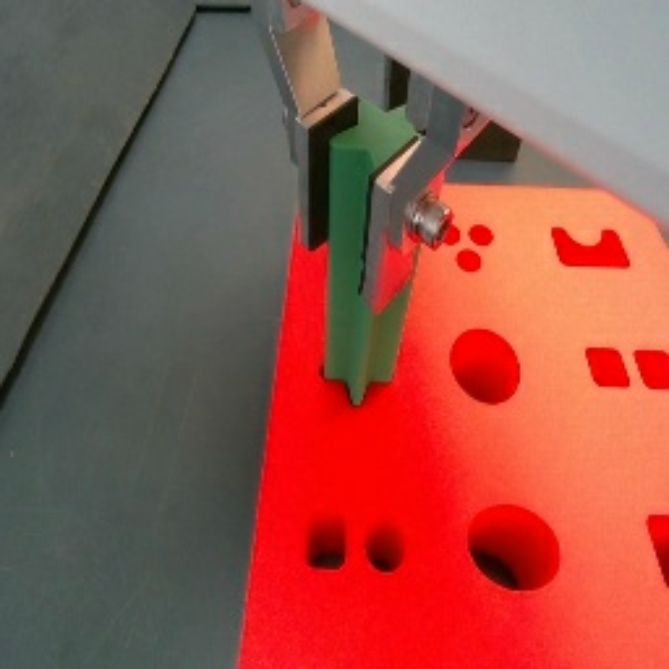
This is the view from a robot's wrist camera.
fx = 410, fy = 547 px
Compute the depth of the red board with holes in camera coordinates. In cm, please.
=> 17.5 cm
